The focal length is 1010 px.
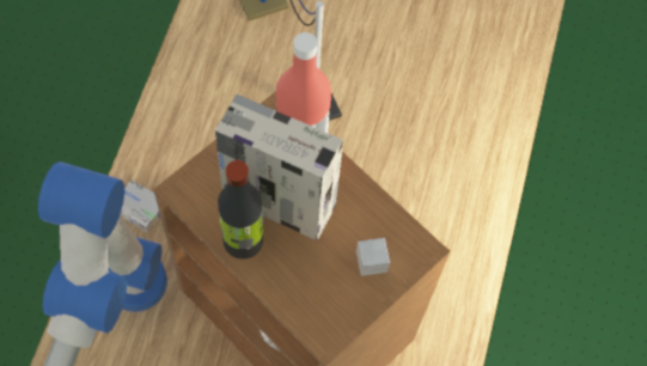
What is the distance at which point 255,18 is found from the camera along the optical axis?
7.186 ft

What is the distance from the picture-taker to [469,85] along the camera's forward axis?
84.29 inches

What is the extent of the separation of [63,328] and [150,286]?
36.1 centimetres

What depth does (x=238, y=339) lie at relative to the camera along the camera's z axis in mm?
1866

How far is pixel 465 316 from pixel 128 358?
2.103 ft

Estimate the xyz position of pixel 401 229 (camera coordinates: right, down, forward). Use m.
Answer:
(0.116, 0.069, 1.503)

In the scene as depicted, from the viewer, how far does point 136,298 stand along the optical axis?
1.869m

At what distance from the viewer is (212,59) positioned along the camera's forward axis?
7.041 feet

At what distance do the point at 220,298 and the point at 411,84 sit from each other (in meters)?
0.673

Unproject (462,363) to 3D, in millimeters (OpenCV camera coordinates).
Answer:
(258, 335, 1877)

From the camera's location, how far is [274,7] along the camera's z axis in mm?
2191

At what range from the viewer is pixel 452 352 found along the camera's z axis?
1885 mm

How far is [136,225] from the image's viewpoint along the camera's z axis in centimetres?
196.5

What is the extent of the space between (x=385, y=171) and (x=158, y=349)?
1.896ft

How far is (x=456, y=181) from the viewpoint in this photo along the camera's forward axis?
2041mm

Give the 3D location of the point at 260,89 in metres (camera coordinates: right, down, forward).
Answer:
(-0.133, -0.197, 2.118)
